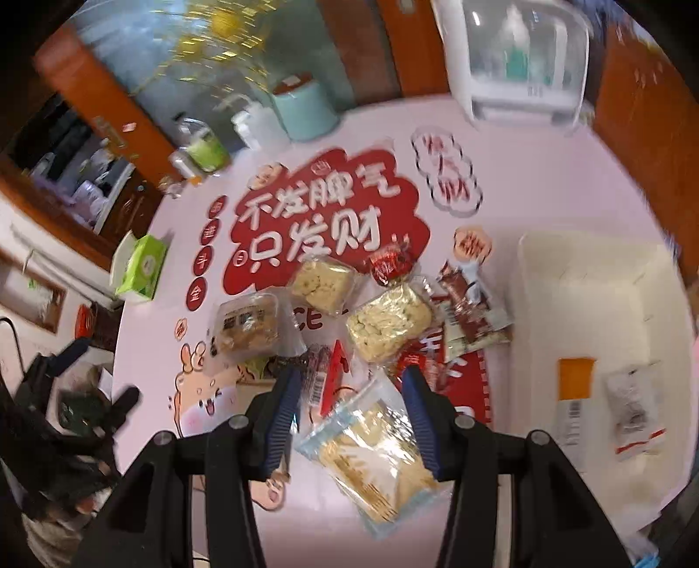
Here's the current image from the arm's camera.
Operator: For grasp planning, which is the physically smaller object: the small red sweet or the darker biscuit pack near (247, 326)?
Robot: small red sweet
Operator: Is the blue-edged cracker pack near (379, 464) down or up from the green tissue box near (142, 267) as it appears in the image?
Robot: down
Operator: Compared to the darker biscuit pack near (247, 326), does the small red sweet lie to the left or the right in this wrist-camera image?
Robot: right
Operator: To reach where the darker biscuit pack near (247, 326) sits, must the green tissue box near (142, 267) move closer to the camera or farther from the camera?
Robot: closer
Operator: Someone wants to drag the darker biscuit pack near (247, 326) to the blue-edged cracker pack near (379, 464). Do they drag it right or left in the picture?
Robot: right
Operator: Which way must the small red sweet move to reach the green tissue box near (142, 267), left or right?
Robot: left
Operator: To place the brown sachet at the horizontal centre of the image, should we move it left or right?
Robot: left
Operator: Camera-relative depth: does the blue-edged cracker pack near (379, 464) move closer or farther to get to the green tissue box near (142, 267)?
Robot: farther
